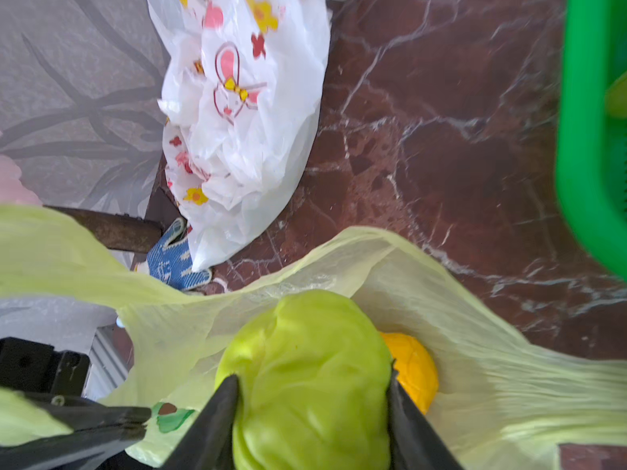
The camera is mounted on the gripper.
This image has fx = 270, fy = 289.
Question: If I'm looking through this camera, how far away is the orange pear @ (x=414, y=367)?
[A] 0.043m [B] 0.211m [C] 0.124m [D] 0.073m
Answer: B

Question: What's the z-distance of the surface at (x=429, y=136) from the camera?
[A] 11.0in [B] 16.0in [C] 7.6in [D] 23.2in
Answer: A

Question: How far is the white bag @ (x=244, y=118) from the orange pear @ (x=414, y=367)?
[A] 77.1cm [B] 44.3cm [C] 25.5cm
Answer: C

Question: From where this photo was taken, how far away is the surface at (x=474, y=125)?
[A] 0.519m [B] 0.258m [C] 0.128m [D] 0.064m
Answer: B

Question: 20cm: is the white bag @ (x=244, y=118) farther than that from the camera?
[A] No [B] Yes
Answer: B

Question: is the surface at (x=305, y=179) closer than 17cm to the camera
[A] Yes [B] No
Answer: B

